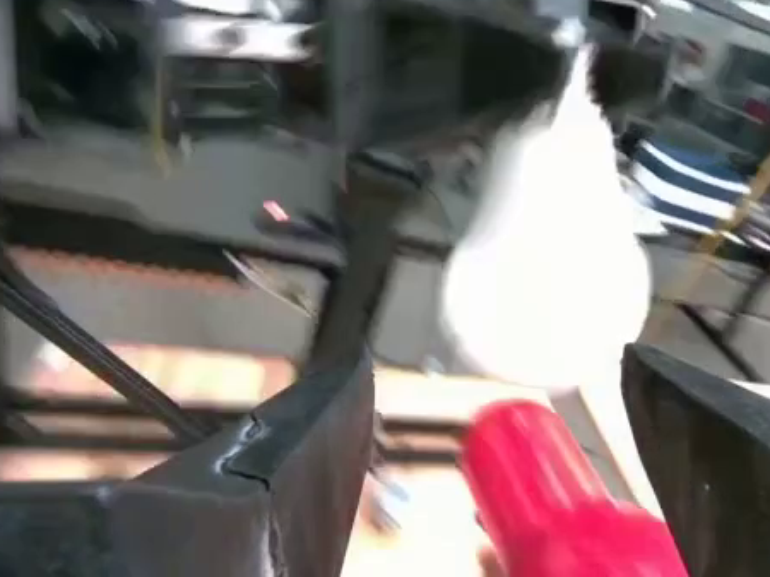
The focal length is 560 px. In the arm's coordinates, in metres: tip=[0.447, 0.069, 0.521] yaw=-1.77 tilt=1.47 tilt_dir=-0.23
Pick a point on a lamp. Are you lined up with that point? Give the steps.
Lamp: pixel (553, 475)
Spot straight below the gripper: below the image
Offset right in the image ≈ 0.065 m
Offset up in the image ≈ 0.083 m
Image right, in the arm's axes = (cos(yaw), sin(yaw)) = (cos(-1.77), sin(-1.77)) = (-0.198, -0.980)
Image up, in the arm's axes = (-sin(yaw), cos(yaw)) = (0.980, -0.198)
Move = offset right * image right + offset up * image up = 0.065 * (-0.198, -0.980) + 0.083 * (0.980, -0.198) = (0.068, -0.080) m
Target = tip + move = (0.447, 0.069) + (0.068, -0.080) = (0.515, -0.011) m
Length of the move = sqrt(0.068^2 + (-0.080)^2) = 0.105 m
Lined up (within 0.02 m)? 0.105 >= 0.02, so no
